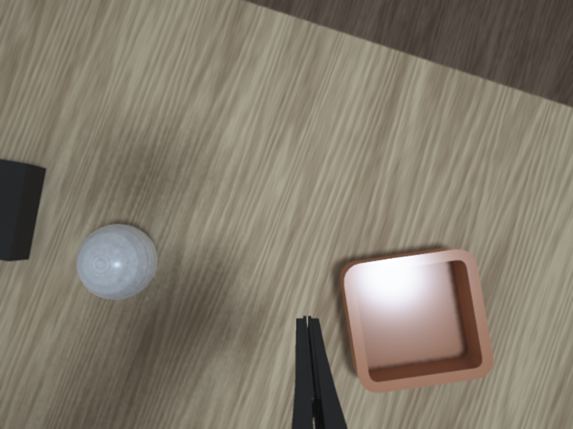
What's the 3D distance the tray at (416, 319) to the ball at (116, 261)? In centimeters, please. Somewhere around 22.6 centimeters.
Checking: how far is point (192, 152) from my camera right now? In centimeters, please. Roughly 33.5 centimeters from the viewpoint.
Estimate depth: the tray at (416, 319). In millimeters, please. Roughly 322 millimeters.
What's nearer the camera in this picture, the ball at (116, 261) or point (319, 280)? The closer one is the ball at (116, 261).
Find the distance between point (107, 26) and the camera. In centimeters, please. 34.2 centimeters.
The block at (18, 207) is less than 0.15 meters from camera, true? no
